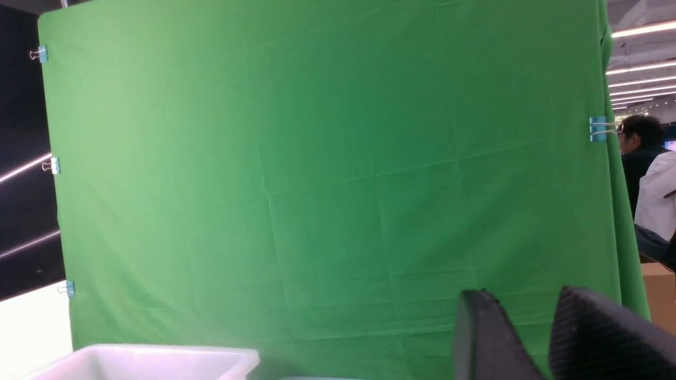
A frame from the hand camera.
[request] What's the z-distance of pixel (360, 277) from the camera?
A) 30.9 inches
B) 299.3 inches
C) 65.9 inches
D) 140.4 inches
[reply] A
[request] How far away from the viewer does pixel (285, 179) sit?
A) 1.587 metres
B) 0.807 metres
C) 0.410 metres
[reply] B
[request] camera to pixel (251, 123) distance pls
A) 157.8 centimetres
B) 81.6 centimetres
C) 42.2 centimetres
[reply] B
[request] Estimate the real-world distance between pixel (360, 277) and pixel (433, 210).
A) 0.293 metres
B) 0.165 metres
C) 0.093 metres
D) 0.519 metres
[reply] B
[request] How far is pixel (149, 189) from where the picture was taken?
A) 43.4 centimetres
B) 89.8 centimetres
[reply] B
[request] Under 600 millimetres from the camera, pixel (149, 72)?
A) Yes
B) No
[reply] B
